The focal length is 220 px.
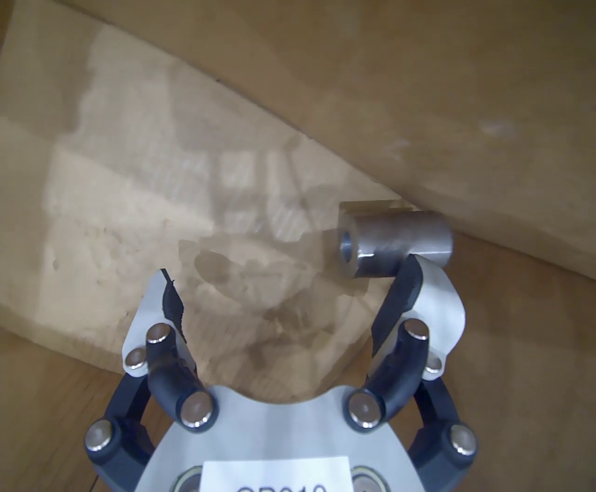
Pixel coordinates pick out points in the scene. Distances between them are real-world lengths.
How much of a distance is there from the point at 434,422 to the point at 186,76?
0.612 feet

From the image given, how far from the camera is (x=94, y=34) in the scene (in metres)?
0.108

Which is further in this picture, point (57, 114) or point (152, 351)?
point (57, 114)

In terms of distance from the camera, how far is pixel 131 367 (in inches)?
2.95

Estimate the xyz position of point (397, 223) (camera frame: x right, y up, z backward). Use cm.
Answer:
(5.7, 1.0, -11.8)

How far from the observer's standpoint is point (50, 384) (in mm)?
141

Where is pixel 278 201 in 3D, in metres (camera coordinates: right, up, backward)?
(-0.008, 0.026, -0.143)

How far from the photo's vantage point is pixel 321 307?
169 millimetres

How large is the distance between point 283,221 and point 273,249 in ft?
0.068

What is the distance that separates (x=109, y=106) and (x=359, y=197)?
15.7 centimetres

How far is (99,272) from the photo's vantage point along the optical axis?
14.9cm

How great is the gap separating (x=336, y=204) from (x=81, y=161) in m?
0.157

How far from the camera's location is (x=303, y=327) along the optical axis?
0.567ft

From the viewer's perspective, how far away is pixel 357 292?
16.8 centimetres

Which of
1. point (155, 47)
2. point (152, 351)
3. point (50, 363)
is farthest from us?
point (50, 363)

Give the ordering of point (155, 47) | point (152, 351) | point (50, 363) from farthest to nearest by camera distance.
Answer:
point (50, 363) > point (155, 47) > point (152, 351)

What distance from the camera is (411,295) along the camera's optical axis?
0.268 ft

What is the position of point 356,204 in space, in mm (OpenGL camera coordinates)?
(43, 25, -146)

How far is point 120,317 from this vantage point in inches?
6.29

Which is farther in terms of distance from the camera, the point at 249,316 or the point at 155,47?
the point at 249,316

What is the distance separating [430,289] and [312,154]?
0.097 meters

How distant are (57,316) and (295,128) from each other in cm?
21.4

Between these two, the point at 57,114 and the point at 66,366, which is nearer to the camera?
the point at 57,114
